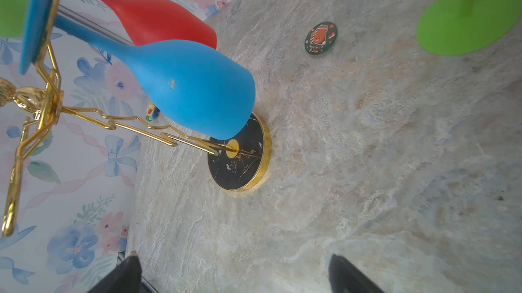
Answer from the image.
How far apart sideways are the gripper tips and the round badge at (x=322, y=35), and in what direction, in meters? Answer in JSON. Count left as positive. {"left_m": -0.142}
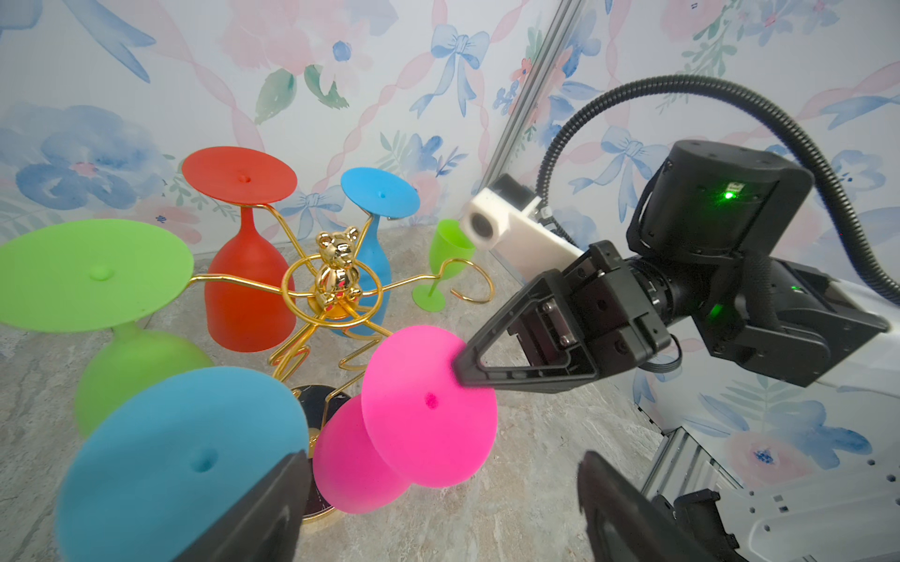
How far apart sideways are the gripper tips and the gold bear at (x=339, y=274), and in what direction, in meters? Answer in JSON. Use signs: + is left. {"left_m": 0.065}
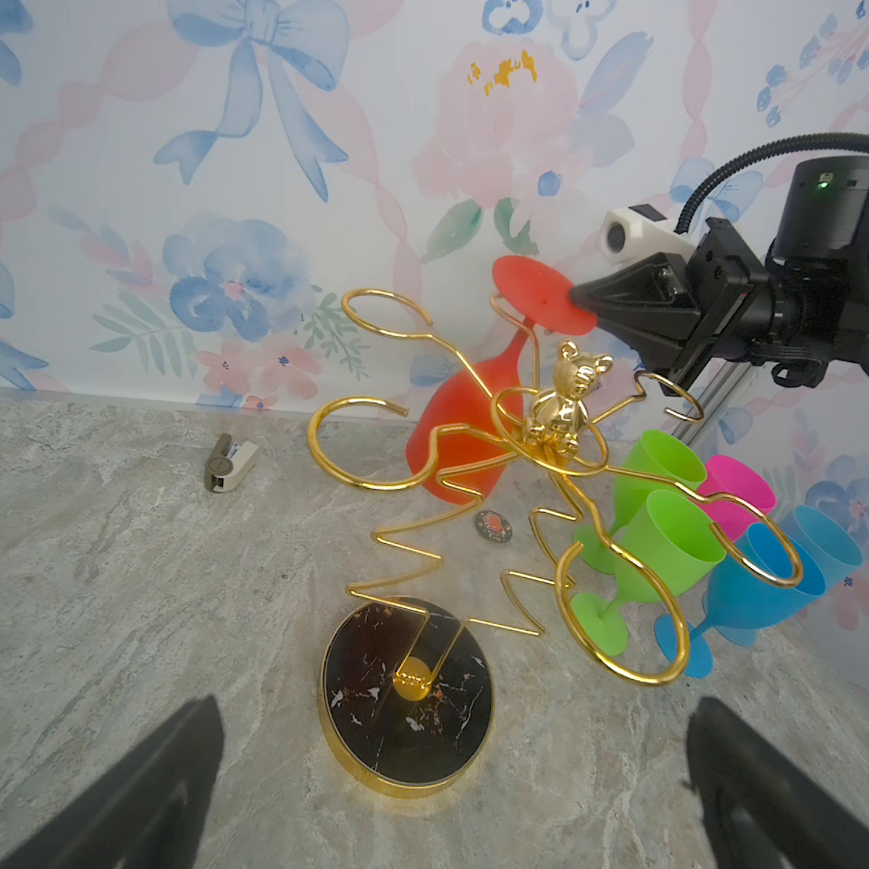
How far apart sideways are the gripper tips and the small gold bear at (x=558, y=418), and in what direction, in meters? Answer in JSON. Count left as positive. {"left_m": -0.056}
